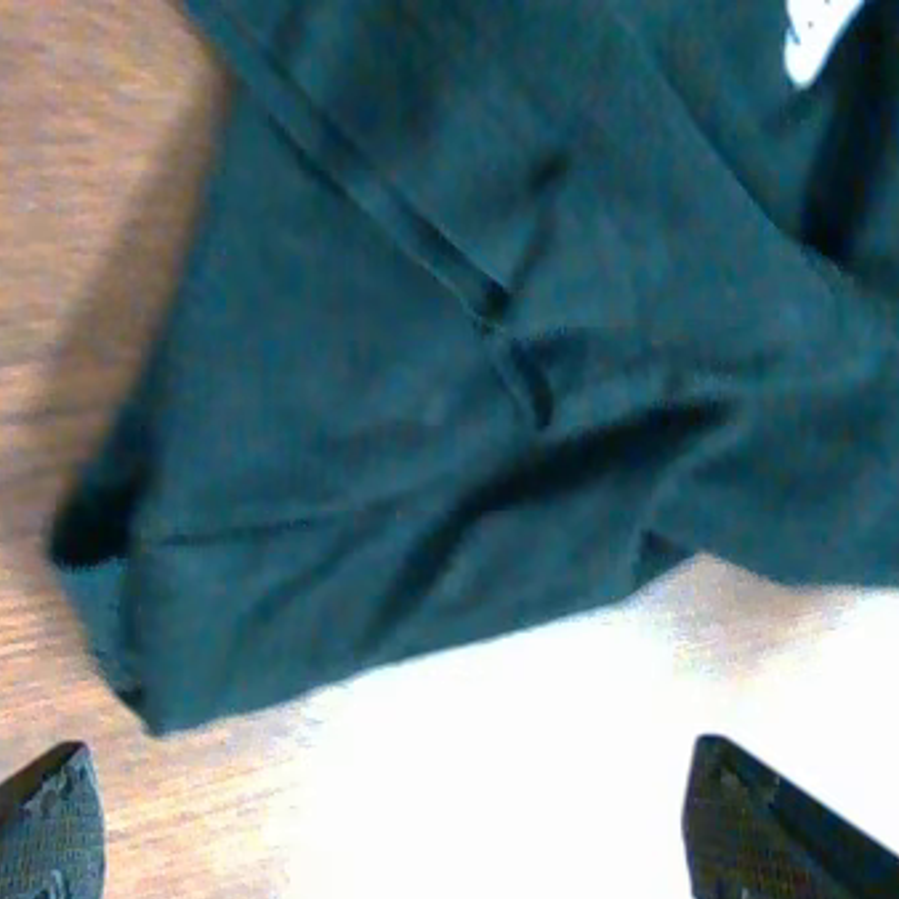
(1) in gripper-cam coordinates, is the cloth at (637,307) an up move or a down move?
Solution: Up.
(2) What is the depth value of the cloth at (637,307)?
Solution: About 19.4 centimeters.
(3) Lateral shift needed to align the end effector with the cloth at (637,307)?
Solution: 5.4 centimeters right.
